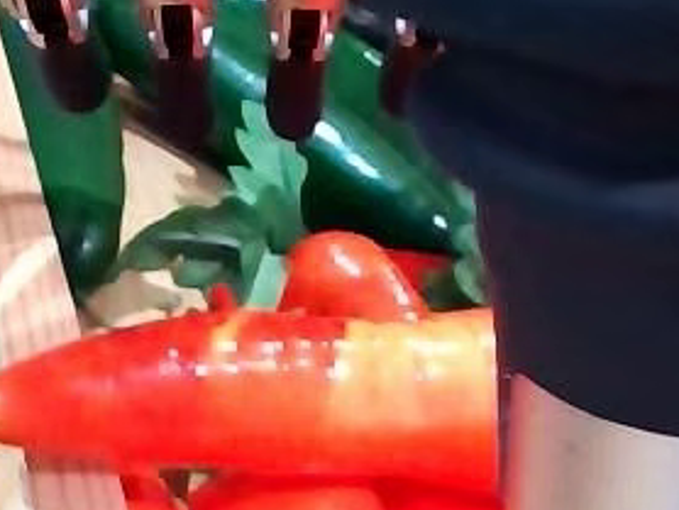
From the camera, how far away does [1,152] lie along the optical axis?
174 mm

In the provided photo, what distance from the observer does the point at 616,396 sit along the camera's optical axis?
0.074 meters

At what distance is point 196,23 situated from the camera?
15.8cm

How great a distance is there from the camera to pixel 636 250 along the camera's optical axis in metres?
0.064

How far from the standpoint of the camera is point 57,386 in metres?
0.109

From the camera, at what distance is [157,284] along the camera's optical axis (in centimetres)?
24.3

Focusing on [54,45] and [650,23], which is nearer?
[650,23]

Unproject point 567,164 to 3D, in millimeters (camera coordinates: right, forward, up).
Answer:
(18, 63, 7)

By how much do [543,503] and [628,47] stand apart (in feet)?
0.172

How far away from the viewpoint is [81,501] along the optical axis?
113 mm

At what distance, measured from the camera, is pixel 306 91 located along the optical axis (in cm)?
17.7

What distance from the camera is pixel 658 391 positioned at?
7.2 centimetres

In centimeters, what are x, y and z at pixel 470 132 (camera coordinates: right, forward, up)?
(1.1, 6.8, 1.1)

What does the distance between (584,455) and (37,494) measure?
3.19 inches

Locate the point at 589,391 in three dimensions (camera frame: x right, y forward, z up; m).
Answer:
(0.025, 0.075, -0.014)

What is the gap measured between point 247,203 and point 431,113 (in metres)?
0.178

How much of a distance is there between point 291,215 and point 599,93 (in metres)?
0.200

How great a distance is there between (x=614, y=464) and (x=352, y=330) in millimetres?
67
